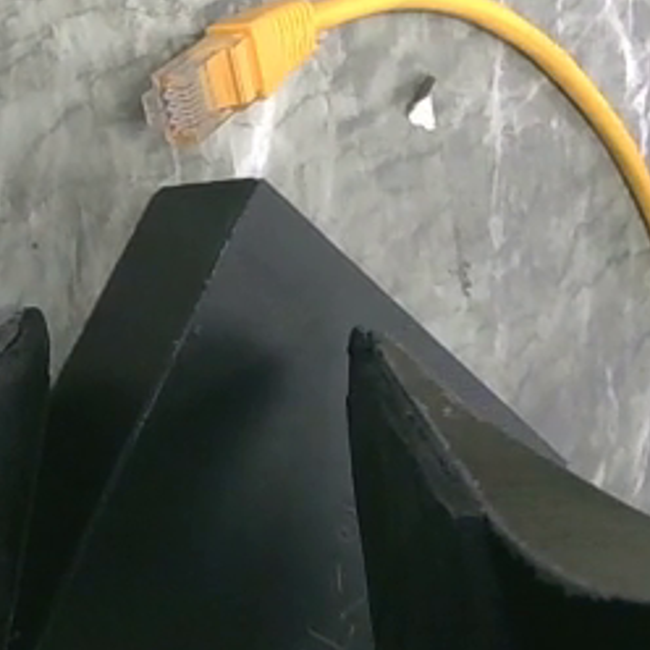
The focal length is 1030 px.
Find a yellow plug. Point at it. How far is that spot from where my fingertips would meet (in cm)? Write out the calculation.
Where the fingertips would meet: pixel (196, 346), depth ≈ 14.9 cm
Yellow plug: pixel (250, 53), depth ≈ 17.0 cm
Forward = object depth − fingertip depth = 17.0 − 14.9 = 2.1 cm
Right of the fingertips ≈ 0.8 cm
Down from the fingertips ≈ -4.6 cm
Distance = √(forward² + right² + down²) = √(2.1² + 0.8² + (-4.6)²) = 5.1 cm
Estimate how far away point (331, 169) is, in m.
0.20
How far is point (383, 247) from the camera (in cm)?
20.9
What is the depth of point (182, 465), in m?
0.14
